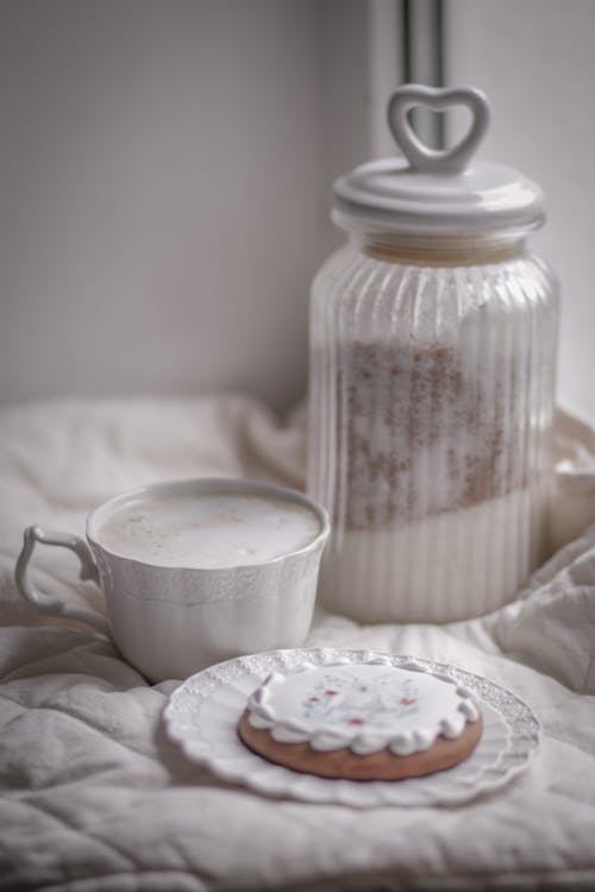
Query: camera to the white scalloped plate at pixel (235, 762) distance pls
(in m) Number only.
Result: 0.723
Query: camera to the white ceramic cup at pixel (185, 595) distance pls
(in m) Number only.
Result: 0.786
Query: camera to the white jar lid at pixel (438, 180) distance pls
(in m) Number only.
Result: 0.846
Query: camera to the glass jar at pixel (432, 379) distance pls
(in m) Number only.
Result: 0.846
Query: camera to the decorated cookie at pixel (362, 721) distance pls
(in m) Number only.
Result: 0.736
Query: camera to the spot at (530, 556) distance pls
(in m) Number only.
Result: 0.898
